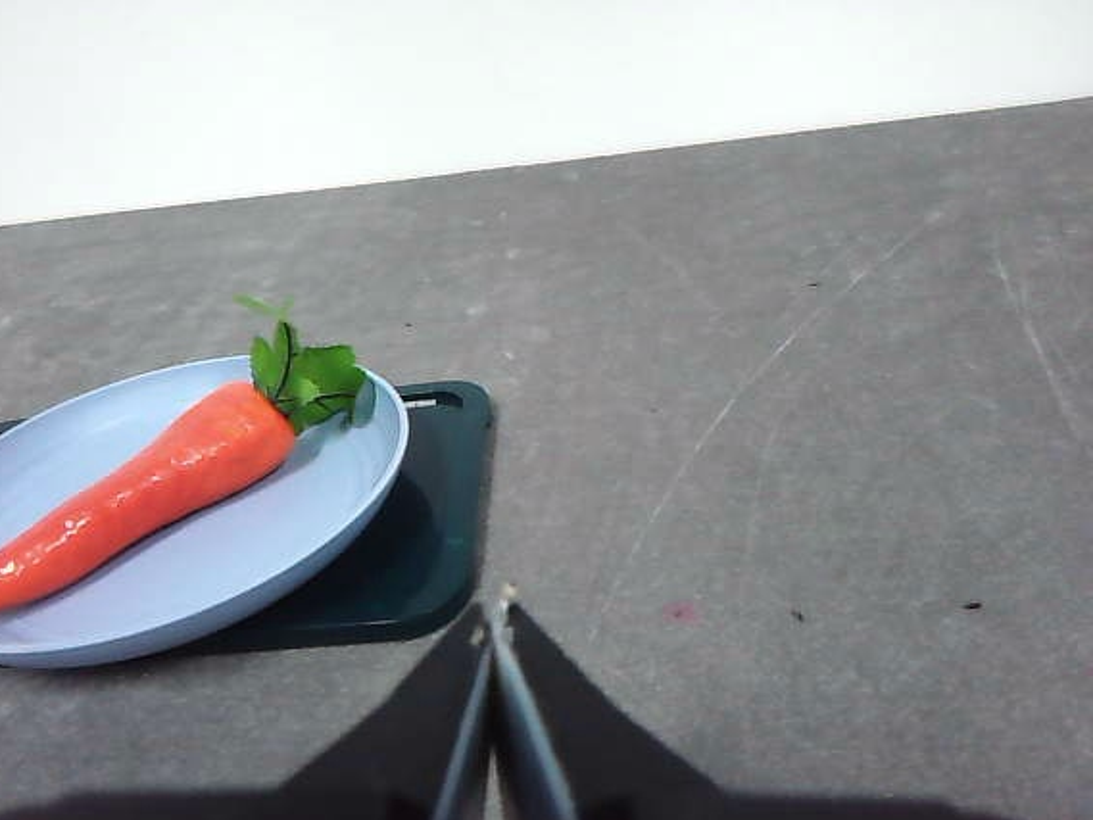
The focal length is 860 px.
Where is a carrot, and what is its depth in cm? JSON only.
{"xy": [237, 433], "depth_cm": 34.6}
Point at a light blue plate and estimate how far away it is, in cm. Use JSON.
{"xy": [216, 567], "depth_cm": 32.3}
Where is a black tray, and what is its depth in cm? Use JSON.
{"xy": [398, 584], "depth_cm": 30.6}
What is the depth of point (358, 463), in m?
0.36
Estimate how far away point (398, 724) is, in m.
0.09
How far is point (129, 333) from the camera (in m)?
0.54
